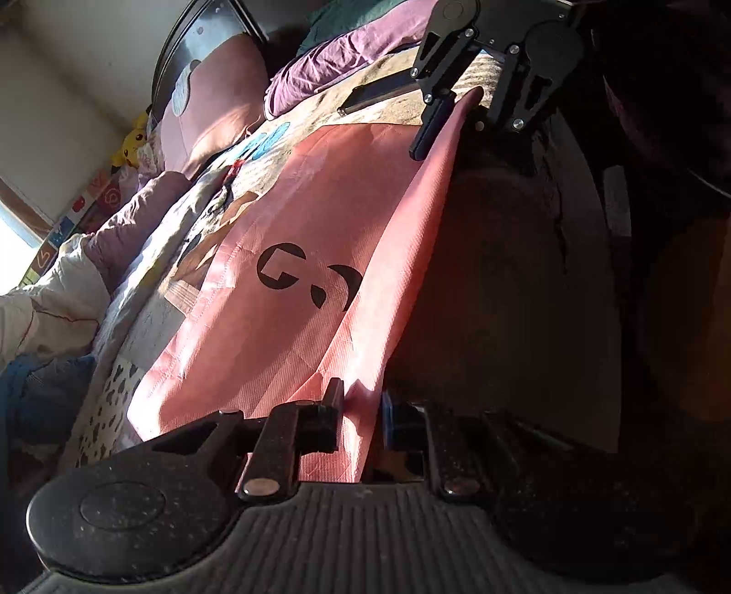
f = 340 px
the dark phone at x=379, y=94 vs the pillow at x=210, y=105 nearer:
The dark phone.
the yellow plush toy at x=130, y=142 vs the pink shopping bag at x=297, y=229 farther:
The yellow plush toy.
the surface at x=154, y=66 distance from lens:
108.2 centimeters.
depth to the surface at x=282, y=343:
19.8 centimeters.
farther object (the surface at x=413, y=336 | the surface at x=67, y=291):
The surface at x=67, y=291.
